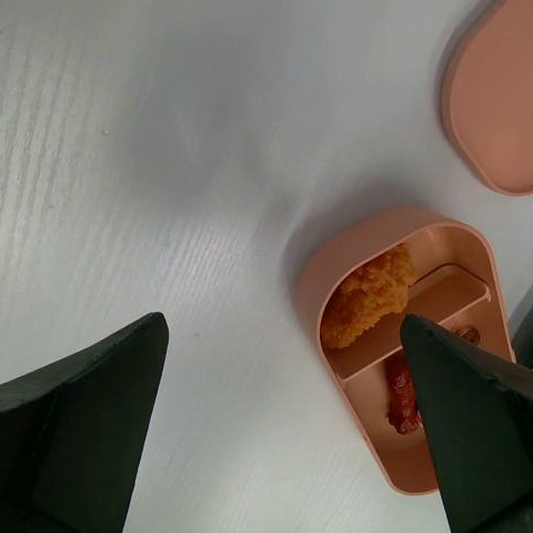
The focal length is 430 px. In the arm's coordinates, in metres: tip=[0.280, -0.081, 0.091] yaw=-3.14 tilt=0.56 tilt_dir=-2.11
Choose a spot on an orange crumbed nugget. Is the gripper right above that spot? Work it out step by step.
Orange crumbed nugget: at (366, 300)
Going straight down, the gripper lands at: (239, 249)
Error right in the picture ≈ 0.056 m
Error up in the picture ≈ -0.020 m
Picture right, in the arm's axes = (cos(yaw), sin(yaw)) = (cos(-3.14), sin(-3.14)) = (-1.000, -0.002)
Picture up, in the arm's axes = (-sin(yaw), cos(yaw)) = (0.002, -1.000)
Move = error right · picture right + error up · picture up = 0.056 · (-1.000, -0.002) + (-0.020) · (0.002, -1.000) = (-0.056, 0.020) m
New position = tip + move = (0.280, -0.081) + (-0.056, 0.020) = (0.224, -0.061) m
Length of the move = √((-0.056)² + 0.020²) = 0.059 m
Lined up (within 0.02 m)? 0.059 ≥ 0.02, so no
